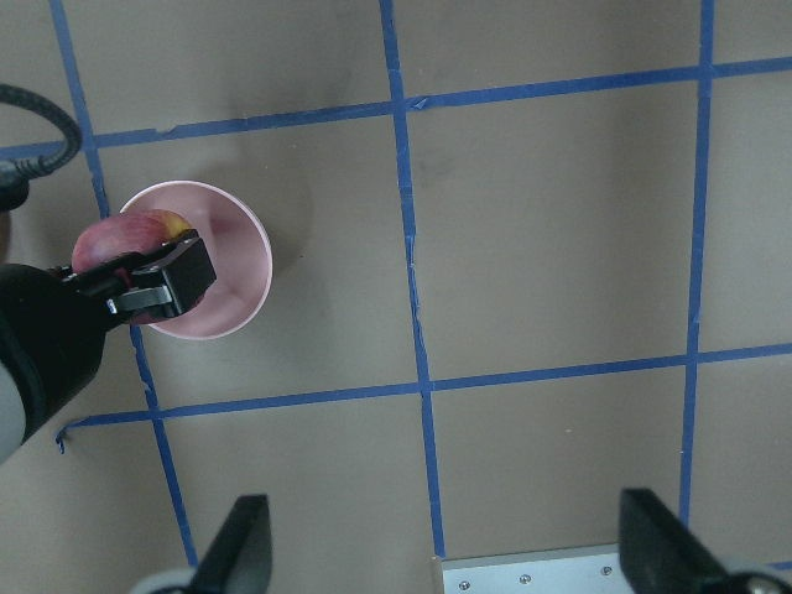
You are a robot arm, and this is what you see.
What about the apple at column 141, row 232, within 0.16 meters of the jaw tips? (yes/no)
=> no
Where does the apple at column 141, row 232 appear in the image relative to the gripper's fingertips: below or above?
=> above
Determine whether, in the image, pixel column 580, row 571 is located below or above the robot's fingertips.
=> below
